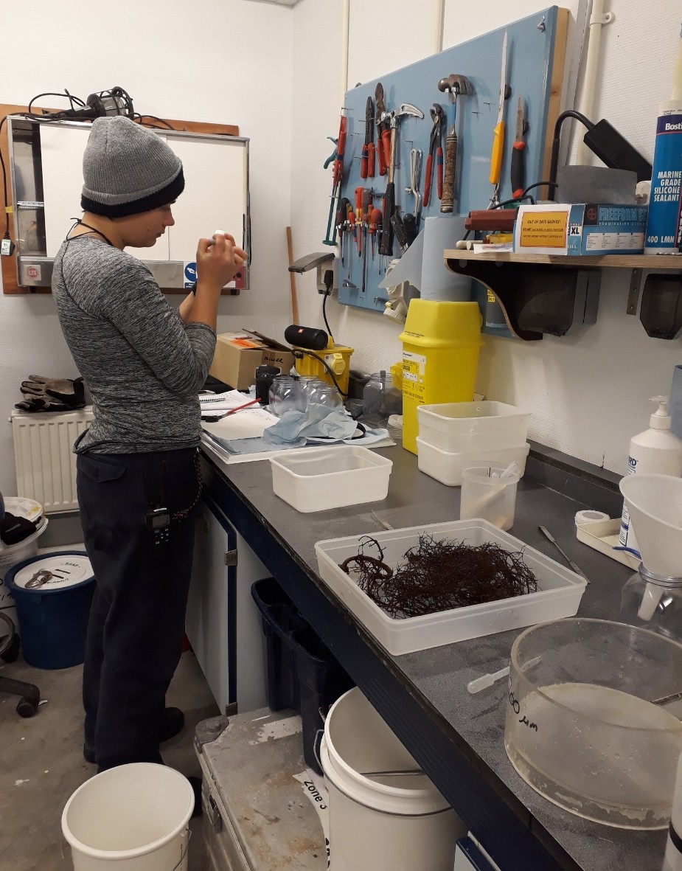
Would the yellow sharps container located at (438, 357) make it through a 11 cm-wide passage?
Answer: No.
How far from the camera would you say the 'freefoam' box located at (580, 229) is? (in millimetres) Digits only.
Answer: 1743
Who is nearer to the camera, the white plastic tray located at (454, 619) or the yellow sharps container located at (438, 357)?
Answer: white plastic tray
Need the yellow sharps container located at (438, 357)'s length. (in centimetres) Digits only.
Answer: 35.4
